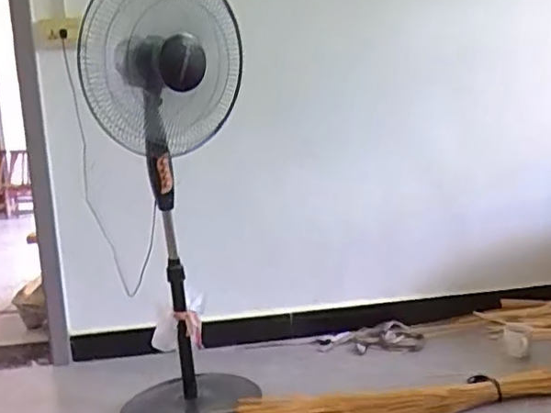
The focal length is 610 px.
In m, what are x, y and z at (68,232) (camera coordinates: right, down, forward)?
(-0.699, 0.088, 2.058)

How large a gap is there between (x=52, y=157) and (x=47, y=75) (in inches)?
10.80

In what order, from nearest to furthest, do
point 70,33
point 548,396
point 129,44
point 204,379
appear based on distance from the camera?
point 129,44 < point 548,396 < point 204,379 < point 70,33

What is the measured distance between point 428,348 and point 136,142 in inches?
44.44

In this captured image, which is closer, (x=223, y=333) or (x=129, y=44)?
(x=129, y=44)

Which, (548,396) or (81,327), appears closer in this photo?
(548,396)

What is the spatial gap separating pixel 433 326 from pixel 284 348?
0.538 meters

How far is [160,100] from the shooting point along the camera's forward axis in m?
1.478

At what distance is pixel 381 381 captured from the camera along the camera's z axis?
1904 mm

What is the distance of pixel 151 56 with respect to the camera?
143.8 centimetres

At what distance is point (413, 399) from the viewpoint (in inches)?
59.84

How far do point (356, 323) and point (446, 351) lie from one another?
1.054 ft

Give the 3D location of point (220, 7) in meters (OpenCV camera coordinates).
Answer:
(-0.139, -0.504, 1.551)

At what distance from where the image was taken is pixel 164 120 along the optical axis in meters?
1.496

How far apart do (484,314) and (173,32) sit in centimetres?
145.2

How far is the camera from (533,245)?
2.045m

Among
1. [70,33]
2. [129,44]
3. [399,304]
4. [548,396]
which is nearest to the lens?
[129,44]

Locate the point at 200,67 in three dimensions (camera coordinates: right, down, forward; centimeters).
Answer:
(-17.3, -32.2, 141.5)

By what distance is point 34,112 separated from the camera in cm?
207.3

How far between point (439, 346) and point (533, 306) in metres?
0.482

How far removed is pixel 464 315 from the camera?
218.7 cm

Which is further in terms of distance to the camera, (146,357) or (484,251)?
(484,251)

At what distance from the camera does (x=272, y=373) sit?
2.003m
